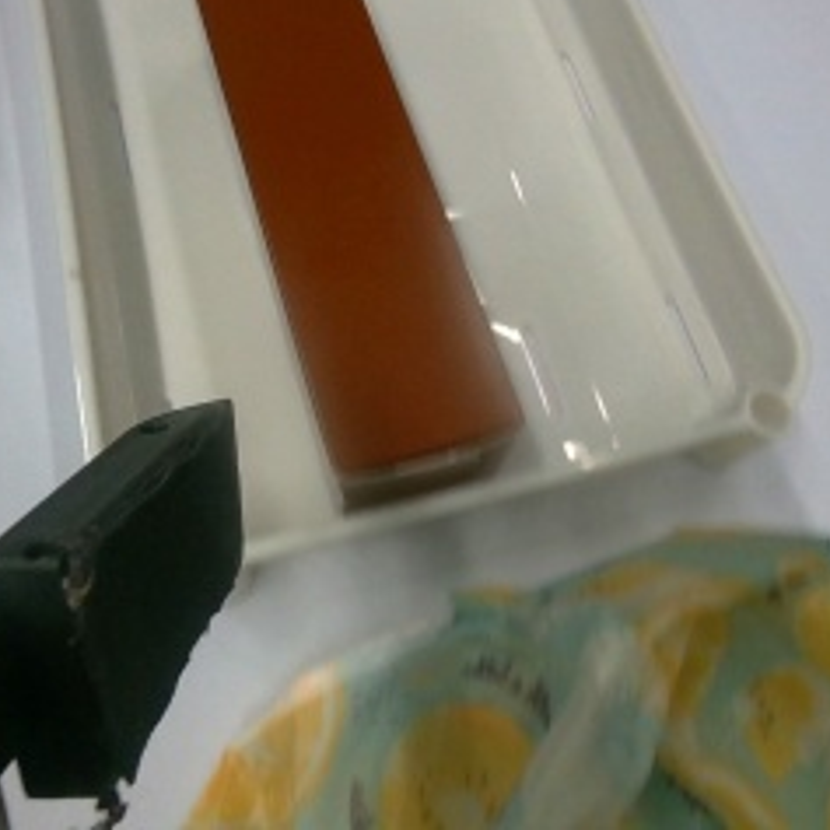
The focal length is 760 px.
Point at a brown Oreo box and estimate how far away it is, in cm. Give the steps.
Location: (393, 344)
Edges: (272, 253), (439, 198)
Span in pixels = sqrt((439 - 272)^2 + (253 - 198)^2) = 176 px
Physical span: about 4.7 cm
Depth = focal length * physical span / span in pixels = 760 * 4.7 / 176 = 20.3 cm
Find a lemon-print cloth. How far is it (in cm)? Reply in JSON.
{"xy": [646, 726], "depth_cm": 14.3}
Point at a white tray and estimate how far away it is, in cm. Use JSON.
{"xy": [635, 306], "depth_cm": 27.1}
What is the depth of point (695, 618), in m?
0.15
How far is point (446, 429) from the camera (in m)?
0.18
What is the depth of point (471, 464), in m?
0.21
